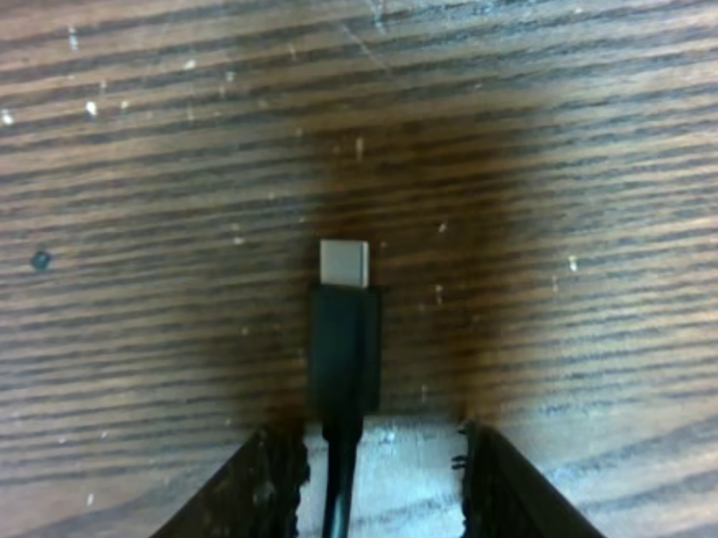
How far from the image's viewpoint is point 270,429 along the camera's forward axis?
0.322ft

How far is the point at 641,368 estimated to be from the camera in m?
0.089

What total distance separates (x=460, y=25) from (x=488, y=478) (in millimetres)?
68

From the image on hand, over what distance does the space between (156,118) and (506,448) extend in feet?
0.242

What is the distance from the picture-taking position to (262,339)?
9.3cm

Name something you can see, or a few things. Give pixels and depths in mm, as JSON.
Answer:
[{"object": "charger", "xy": [344, 355], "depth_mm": 89}]

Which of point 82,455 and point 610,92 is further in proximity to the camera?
point 82,455

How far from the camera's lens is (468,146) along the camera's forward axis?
80 mm

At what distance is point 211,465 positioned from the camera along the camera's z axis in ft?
0.334

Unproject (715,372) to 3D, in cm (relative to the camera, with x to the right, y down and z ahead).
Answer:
(6.2, 1.8, 8.8)

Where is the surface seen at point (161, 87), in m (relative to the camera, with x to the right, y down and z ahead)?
(-0.030, -0.027, 0.081)

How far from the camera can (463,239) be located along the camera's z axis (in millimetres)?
84

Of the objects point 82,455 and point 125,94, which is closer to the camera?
point 125,94

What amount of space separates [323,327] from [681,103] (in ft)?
0.213

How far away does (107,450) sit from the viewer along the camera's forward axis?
0.103 metres

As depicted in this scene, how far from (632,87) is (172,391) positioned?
91 mm

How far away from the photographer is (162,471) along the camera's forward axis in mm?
103
